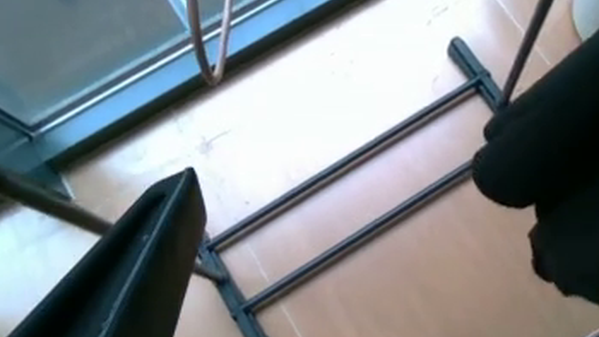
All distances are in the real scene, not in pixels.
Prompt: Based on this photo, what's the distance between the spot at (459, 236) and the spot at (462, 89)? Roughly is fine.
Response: 35 centimeters

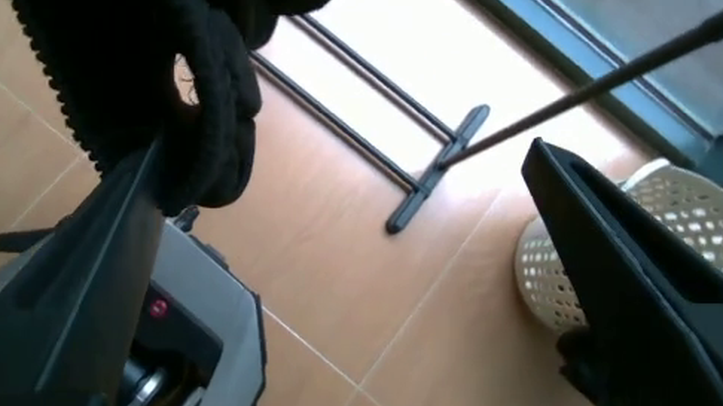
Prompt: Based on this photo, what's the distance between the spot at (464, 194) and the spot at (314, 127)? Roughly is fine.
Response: 42 centimeters

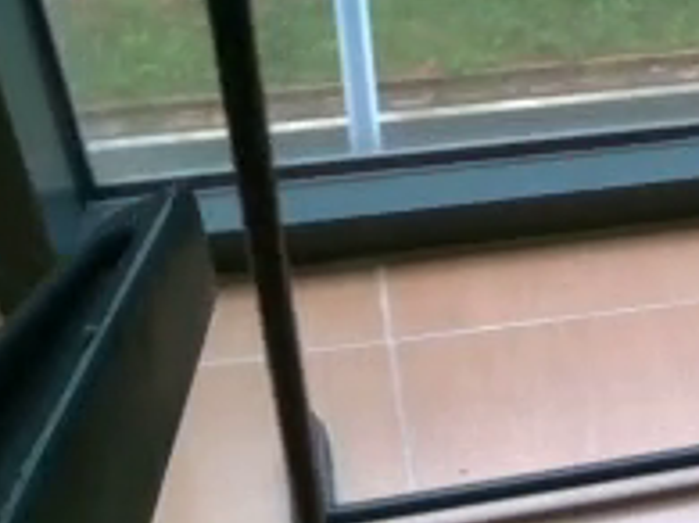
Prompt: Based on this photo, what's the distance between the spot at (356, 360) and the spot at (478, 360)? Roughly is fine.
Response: 9 centimeters

